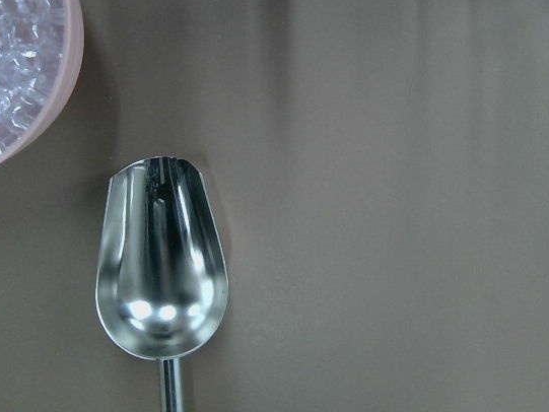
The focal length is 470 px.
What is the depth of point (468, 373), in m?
0.40
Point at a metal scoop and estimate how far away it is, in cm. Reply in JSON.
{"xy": [161, 292], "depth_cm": 34.9}
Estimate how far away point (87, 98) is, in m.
0.36
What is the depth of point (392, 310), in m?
0.39
